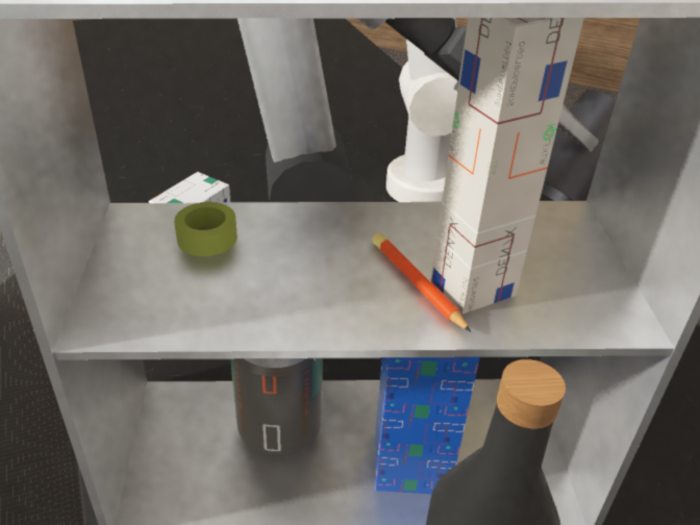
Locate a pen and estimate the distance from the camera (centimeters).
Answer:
(420, 280), 50.3 centimeters

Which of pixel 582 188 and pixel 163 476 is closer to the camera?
pixel 163 476

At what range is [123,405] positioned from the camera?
2.044 feet

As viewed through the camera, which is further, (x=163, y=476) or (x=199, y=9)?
(x=163, y=476)

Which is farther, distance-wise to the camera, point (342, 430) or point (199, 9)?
point (342, 430)

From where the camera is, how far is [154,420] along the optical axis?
682 mm

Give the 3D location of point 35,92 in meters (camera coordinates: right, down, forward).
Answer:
(-0.193, -0.105, 0.418)

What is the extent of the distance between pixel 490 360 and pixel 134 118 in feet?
2.547

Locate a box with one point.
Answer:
(500,152)

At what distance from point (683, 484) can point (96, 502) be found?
524mm

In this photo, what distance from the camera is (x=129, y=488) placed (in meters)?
0.620

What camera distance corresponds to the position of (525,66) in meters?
0.384

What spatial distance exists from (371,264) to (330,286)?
4.2 cm

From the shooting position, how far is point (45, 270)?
43.2 centimetres

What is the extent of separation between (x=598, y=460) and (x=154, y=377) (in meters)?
0.441

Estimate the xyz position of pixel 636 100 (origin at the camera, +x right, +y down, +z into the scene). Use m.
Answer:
(0.209, -0.118, 0.521)

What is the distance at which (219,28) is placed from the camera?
1.568 metres

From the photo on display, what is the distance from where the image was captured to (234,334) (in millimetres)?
464

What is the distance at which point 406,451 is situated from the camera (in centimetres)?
59.5
